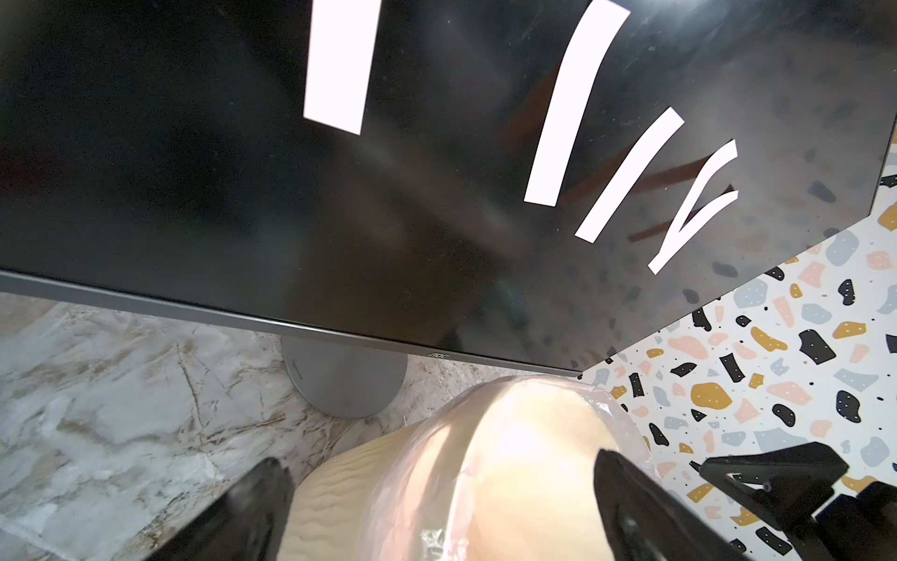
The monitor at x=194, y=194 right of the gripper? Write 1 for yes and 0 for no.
0
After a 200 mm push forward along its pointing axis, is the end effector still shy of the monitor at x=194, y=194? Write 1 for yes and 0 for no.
0
